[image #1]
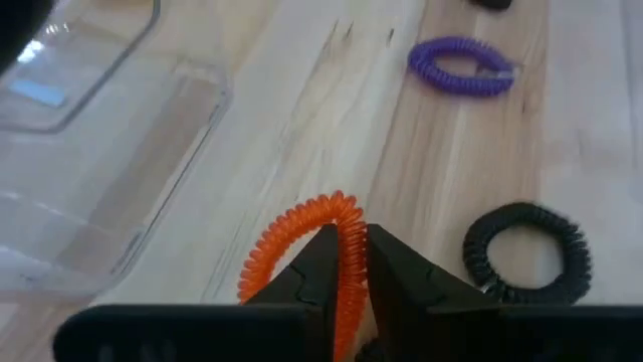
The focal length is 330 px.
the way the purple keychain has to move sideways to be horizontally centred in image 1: left.
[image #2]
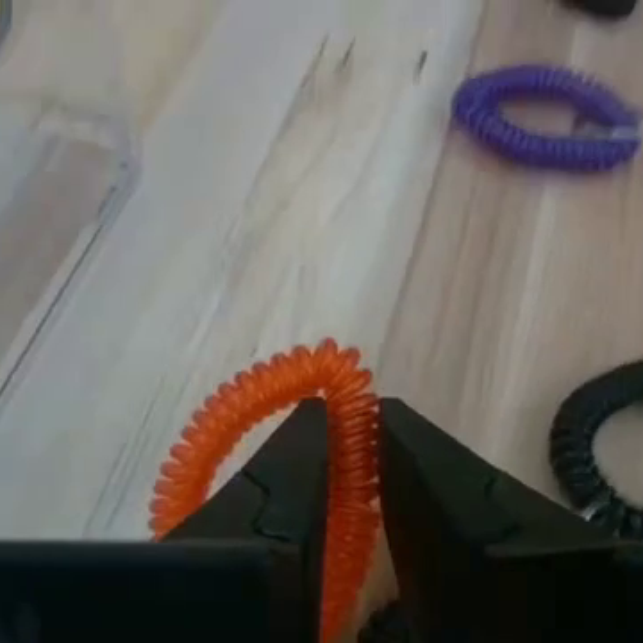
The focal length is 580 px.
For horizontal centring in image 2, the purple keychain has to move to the left.
